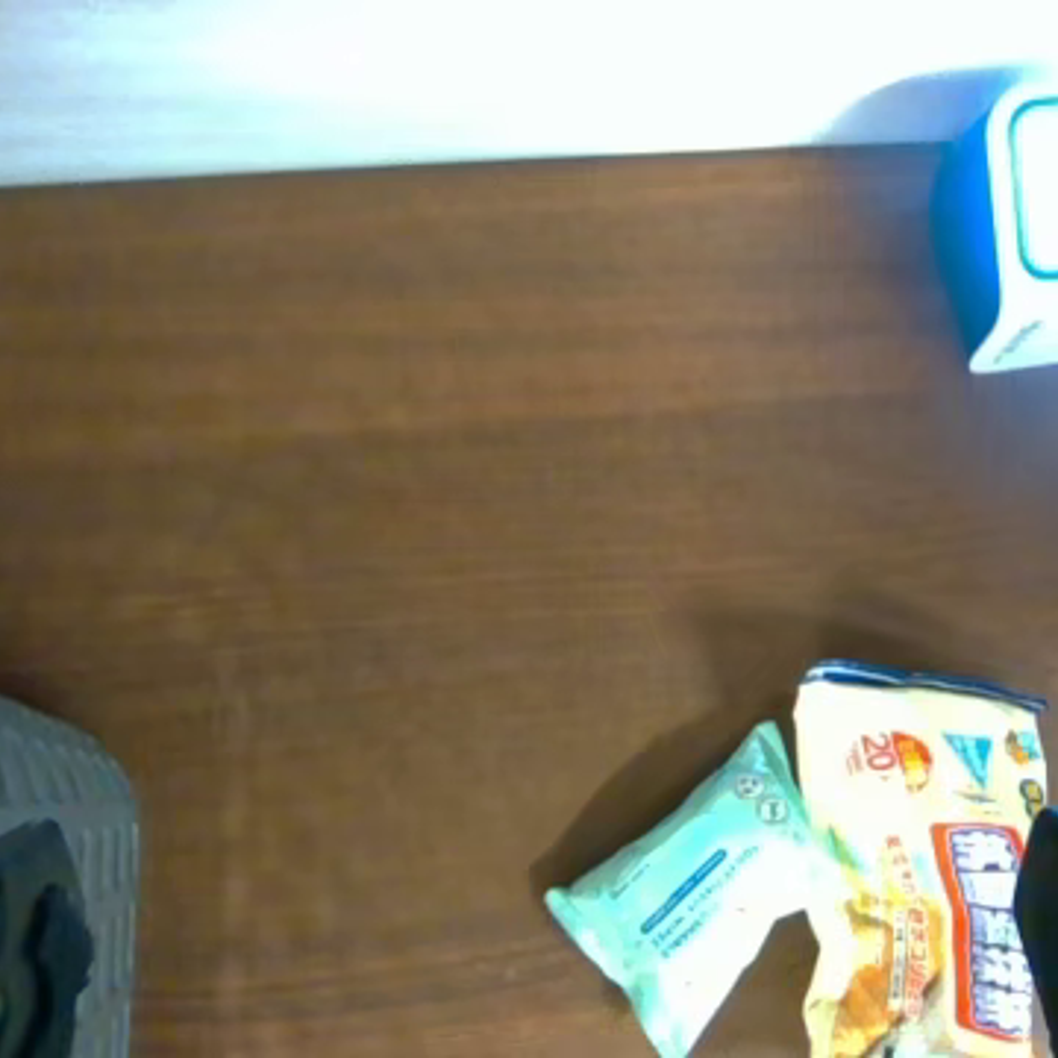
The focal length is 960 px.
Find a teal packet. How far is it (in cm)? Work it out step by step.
Pixel: (674, 909)
Endpoints: (611, 977), (808, 823)
Size in the image = sqrt((808 - 611)^2 + (977 - 823)^2) = 250 px
Actual size ≈ 10.9 cm
Depth = focal length * actual size / size in the image = 960 * 10.9 / 250 = 41.9 cm
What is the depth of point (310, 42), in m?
0.429
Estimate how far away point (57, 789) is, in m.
0.331
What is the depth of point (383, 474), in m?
0.479
